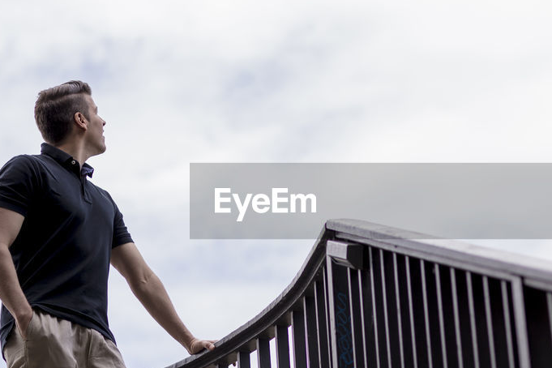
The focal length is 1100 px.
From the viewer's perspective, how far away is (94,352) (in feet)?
12.3

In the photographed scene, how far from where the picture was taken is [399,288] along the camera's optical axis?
2936 millimetres

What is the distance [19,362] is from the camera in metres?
3.59

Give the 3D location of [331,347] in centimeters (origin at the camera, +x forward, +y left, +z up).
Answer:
(340, -17, -50)

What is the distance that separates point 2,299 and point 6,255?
0.46ft

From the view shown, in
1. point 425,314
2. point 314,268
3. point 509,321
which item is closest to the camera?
point 509,321

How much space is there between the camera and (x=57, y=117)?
411 cm

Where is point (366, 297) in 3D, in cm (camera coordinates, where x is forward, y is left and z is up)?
(323, -27, -33)

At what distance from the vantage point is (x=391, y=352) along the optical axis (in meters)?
3.00

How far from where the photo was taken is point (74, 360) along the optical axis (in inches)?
143

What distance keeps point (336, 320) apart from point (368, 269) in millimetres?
275

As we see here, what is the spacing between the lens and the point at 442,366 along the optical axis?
2.71 meters

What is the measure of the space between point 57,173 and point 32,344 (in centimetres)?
65

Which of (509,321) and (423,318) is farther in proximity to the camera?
(423,318)

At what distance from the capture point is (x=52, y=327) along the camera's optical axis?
3.61m

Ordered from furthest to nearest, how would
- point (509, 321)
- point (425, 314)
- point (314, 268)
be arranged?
point (314, 268) > point (425, 314) > point (509, 321)

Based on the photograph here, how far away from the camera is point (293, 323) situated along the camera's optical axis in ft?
12.7

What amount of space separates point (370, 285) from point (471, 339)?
63 cm

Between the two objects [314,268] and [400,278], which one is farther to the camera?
[314,268]

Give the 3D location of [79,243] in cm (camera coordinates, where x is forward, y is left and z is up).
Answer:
(384, 67, -21)

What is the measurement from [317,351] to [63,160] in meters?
1.16

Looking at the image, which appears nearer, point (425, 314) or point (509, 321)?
point (509, 321)

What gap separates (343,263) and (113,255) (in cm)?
138
